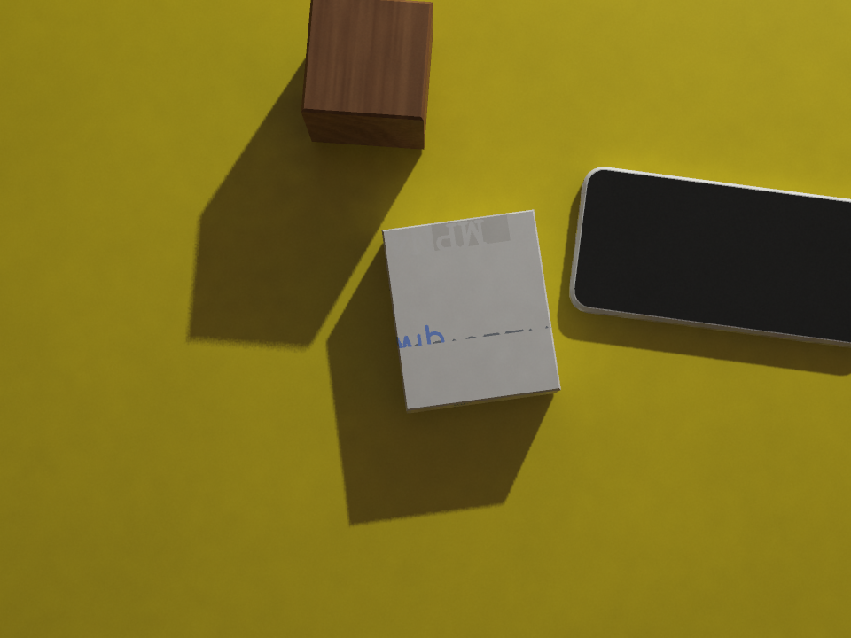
**Question:** how far away is the box at (471, 311) from the camera in this shot
**Answer:** 23 inches.

**Question:** Give me the range from the camera to the cube at (368, 72).
**Answer:** 22 inches.

**Question:** How far back from the lens is the spot at (711, 587)?
**Answer:** 24 inches.

**Question:** how far apart the cube at (368, 72) and the box at (471, 311)
**Answer:** 5 inches.

**Question:** Give me the range from the camera to the spot at (453, 380).
**Answer:** 23 inches.

**Question:** I want to know how far the spot at (302, 334) is from the camera.
**Answer:** 24 inches.

